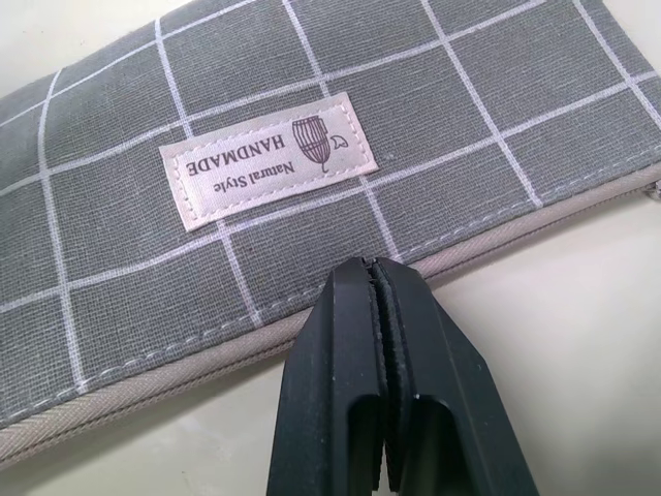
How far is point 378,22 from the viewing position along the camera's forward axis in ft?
0.382

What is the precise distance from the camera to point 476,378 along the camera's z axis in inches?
2.42

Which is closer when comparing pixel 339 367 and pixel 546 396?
pixel 339 367

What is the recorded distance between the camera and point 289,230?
10.0 centimetres

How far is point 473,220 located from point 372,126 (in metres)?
0.036

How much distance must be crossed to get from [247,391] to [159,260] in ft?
0.126

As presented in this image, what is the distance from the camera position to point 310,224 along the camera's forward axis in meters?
0.100

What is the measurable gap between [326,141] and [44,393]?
8.7cm

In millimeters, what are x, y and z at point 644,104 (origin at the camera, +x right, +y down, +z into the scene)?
(82, -37, 104)

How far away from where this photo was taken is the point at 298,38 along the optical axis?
115 mm

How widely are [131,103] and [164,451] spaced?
94mm

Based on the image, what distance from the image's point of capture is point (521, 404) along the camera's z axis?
0.095 m

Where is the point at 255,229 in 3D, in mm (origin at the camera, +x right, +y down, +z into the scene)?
(-17, -4, 100)

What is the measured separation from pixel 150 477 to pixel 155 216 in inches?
2.52

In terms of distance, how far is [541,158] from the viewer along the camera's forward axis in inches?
3.96

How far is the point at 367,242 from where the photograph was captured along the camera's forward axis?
0.321 ft

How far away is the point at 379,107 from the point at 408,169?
2.0 cm

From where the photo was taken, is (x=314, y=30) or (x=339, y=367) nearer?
(x=339, y=367)

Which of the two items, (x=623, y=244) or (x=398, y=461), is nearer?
(x=398, y=461)

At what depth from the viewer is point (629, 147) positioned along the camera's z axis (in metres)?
0.100

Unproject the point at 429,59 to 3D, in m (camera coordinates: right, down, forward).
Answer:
(0.029, -0.052, 0.112)
